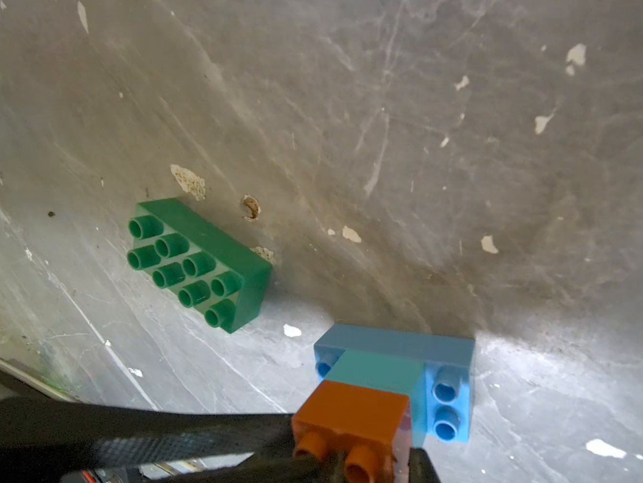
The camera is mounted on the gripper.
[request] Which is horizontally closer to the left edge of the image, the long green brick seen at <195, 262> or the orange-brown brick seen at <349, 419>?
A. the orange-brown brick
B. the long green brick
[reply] B
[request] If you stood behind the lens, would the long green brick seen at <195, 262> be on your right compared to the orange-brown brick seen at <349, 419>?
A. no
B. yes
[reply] A
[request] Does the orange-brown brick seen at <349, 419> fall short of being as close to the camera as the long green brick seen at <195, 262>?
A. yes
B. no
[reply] B
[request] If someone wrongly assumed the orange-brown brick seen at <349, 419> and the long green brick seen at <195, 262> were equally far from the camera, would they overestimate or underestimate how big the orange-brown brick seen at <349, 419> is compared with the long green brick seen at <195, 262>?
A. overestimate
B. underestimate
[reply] A
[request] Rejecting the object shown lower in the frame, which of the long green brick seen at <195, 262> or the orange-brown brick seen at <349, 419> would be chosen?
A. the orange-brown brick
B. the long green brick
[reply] B
